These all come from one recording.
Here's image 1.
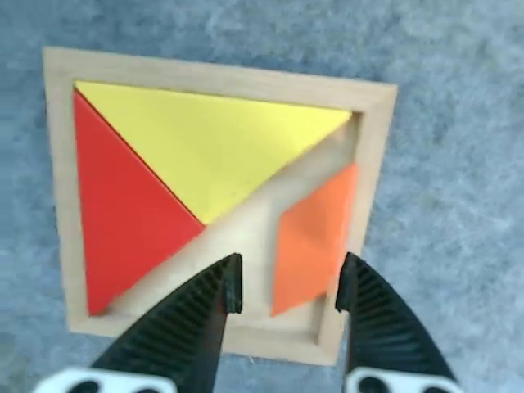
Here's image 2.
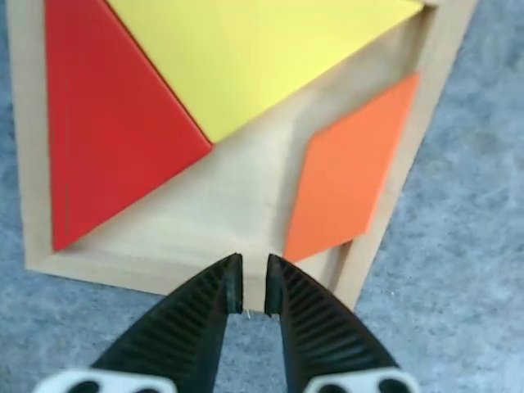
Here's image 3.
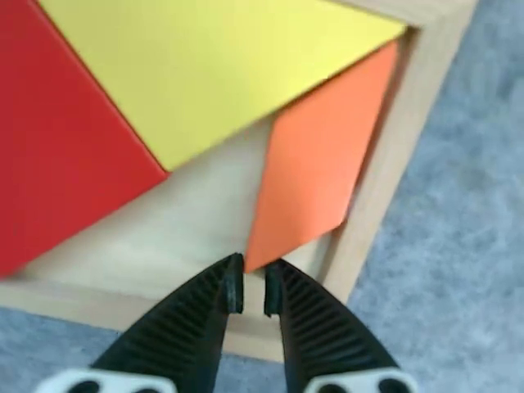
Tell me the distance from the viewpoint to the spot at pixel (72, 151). 0.096 m.
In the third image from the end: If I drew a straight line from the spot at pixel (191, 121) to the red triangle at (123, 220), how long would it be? 0.048 m.
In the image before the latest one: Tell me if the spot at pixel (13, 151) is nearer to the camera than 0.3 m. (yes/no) Yes.
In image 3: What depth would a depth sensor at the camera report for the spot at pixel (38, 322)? 0.134 m.
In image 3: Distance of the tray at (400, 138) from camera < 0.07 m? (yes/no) No.
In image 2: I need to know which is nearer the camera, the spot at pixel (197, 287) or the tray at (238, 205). The spot at pixel (197, 287).
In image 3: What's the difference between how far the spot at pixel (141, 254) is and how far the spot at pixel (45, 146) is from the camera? 0.024 m.
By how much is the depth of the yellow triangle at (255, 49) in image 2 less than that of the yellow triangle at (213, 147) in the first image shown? 0.032 m.
